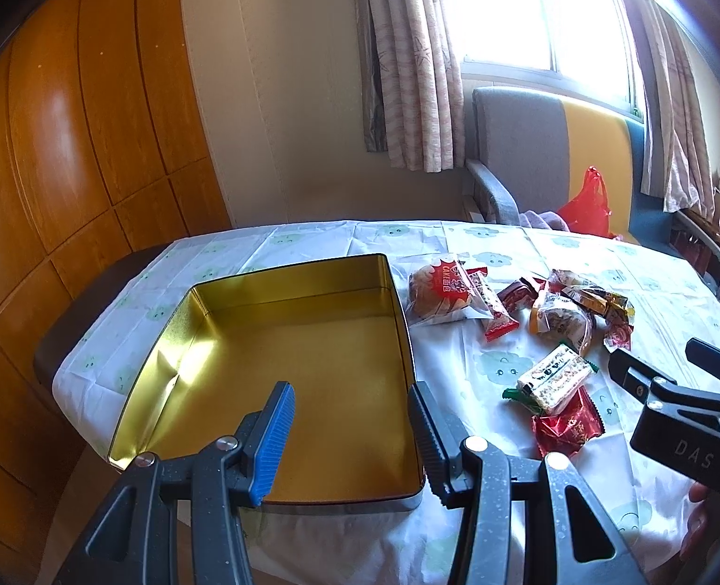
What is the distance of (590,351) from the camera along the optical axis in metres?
0.253

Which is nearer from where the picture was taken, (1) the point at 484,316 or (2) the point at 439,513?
(2) the point at 439,513

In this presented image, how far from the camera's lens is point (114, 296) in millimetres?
514

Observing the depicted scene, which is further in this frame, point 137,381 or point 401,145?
point 401,145

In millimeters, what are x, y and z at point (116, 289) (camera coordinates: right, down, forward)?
(-629, -20, 547)

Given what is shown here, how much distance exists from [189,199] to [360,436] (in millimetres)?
1645

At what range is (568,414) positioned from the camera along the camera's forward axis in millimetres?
185

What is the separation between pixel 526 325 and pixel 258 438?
0.327 metres

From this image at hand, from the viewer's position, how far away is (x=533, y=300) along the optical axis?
1.019 ft

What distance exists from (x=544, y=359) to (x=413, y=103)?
3.449 feet

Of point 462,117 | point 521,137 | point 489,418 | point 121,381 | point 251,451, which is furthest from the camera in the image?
point 462,117

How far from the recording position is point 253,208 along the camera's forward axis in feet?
5.517

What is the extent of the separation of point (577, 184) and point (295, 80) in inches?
55.46

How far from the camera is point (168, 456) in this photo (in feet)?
0.675

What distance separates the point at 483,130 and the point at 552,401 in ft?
3.667

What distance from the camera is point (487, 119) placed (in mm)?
906

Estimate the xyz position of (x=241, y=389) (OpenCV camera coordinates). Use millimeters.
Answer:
(-126, 102, 274)

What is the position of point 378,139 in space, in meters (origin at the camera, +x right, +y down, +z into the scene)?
(0.095, -0.733, 1.242)

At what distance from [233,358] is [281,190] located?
4.789 feet

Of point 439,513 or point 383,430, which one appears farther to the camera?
point 383,430

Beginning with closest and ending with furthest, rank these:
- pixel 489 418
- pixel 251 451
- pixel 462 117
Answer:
1. pixel 251 451
2. pixel 489 418
3. pixel 462 117

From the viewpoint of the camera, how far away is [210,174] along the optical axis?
1.521 m

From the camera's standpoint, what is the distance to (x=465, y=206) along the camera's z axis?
1193mm
